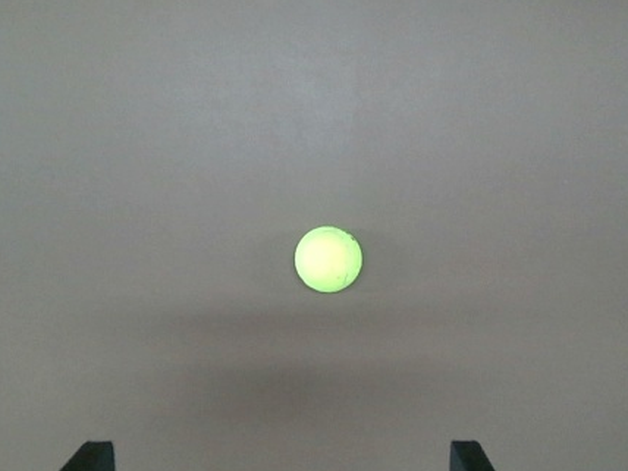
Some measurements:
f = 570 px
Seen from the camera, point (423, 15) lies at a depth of 22.4 inches.
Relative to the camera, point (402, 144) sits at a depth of 22.9 inches.
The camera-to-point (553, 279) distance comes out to 23.4 inches.
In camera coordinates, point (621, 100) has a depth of 22.7 inches.
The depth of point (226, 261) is 23.4 inches.
